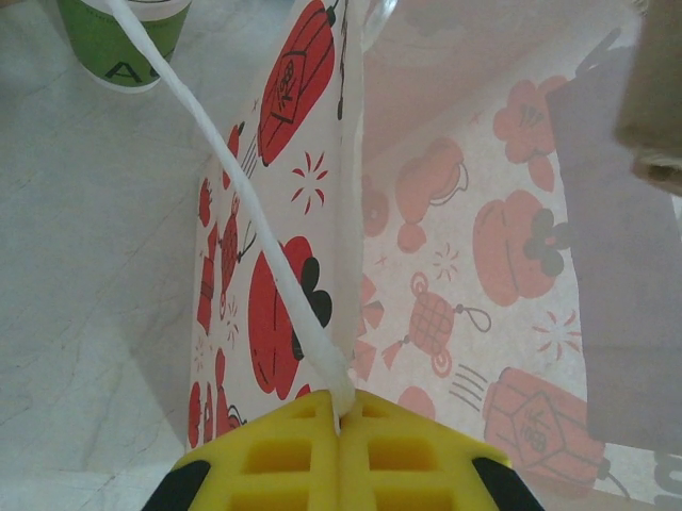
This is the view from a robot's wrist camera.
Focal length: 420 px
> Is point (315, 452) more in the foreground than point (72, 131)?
Yes.
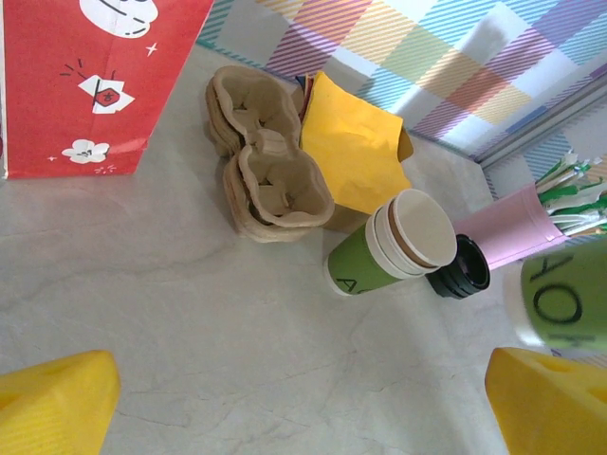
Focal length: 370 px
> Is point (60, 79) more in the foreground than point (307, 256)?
Yes.
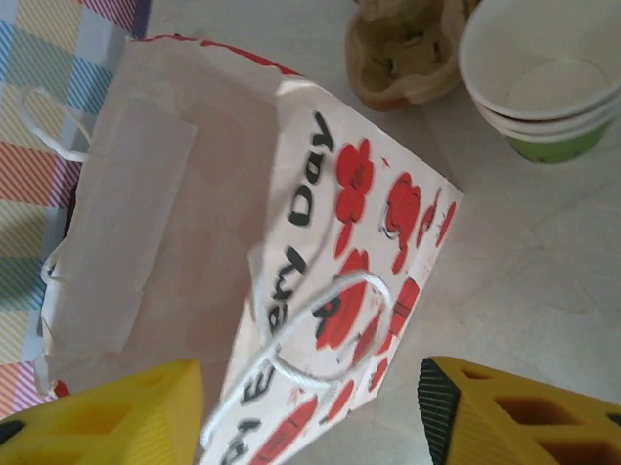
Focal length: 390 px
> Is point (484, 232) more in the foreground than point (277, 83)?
No.
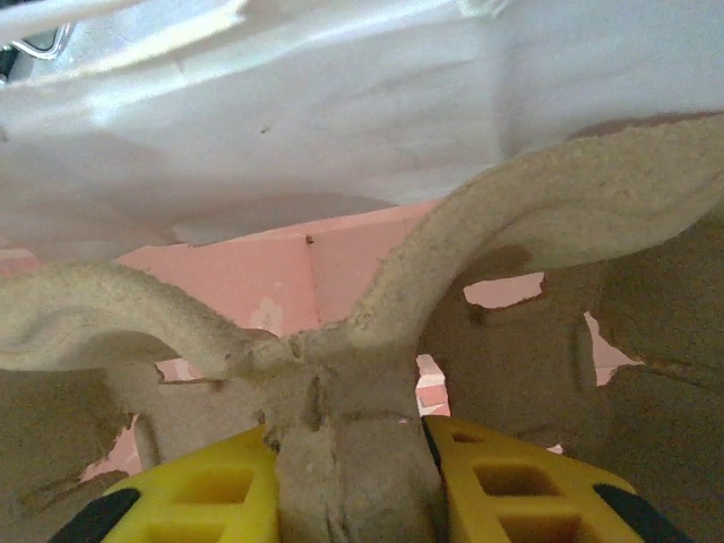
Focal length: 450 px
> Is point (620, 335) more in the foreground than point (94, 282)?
No.
